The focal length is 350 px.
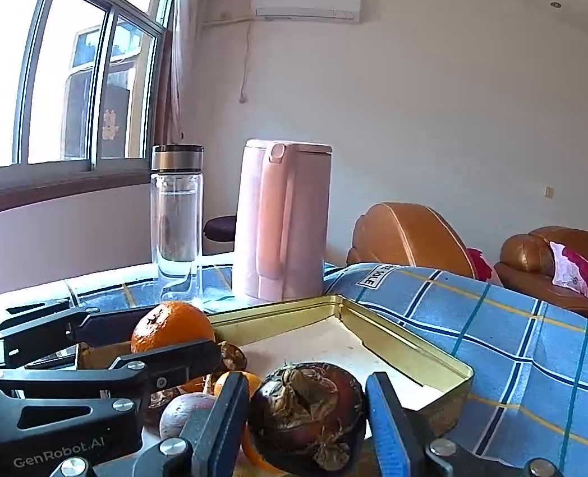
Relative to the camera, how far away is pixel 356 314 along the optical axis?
0.367 m

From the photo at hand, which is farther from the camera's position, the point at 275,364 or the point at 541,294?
the point at 541,294

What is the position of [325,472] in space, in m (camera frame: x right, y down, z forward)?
(0.010, 0.072, 0.089)

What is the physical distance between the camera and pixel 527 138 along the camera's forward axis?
2.228 m

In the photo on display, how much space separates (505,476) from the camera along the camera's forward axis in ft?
0.176

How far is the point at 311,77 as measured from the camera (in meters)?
2.360

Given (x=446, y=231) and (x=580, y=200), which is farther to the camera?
(x=580, y=200)

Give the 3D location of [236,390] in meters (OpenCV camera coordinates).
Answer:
(-0.018, 0.046, 0.096)

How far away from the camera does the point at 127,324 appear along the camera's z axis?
0.173 m

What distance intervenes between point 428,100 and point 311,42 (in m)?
0.965

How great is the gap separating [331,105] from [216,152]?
917 mm

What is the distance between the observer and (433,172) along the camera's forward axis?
2.399 m

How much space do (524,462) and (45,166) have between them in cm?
169.6

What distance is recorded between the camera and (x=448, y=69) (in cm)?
221.7

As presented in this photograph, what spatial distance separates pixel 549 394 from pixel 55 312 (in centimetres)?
42.8

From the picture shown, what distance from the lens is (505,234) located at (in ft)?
7.863

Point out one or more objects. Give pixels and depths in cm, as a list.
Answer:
- dark mangosteen [309,419]: 9.5 cm

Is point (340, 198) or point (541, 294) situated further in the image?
point (340, 198)
